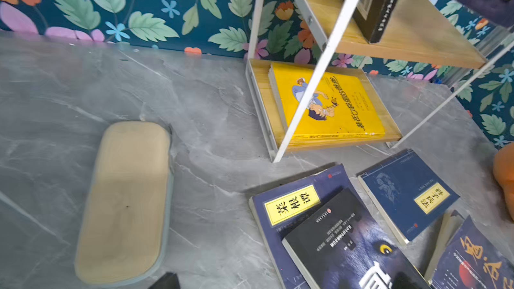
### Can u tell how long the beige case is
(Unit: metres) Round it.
Around 0.17 m, longest side.

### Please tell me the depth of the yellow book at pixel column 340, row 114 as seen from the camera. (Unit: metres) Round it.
The camera is 0.41 m from the yellow book at pixel column 340, row 114.

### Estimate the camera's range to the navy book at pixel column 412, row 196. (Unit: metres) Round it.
0.41 m.

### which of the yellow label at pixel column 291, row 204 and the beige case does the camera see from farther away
The yellow label is the farther one.

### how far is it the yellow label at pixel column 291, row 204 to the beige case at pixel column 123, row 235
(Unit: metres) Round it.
approx 0.20 m

